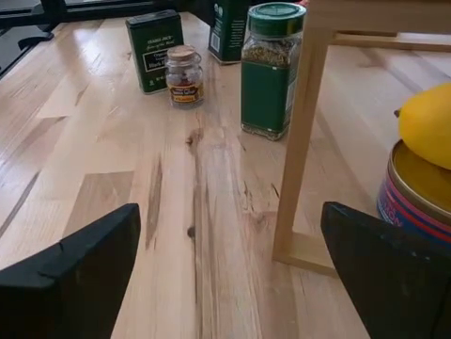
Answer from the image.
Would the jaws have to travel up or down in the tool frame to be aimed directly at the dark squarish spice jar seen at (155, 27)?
Up.
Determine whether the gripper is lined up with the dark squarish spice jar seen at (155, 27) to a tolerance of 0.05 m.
No.
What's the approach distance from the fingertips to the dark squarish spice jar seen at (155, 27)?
0.267 m.
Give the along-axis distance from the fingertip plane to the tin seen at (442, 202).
0.053 m.
